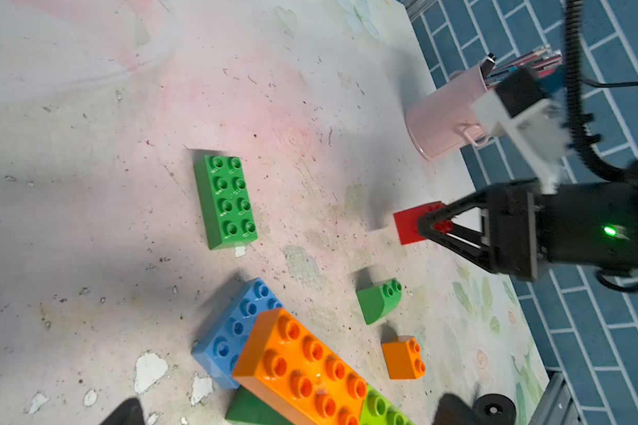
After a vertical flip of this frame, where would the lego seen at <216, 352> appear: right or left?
Left.
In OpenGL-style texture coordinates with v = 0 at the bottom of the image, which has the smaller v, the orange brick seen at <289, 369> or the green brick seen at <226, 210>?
The orange brick.
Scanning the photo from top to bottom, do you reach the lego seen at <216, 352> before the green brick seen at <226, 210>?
No.
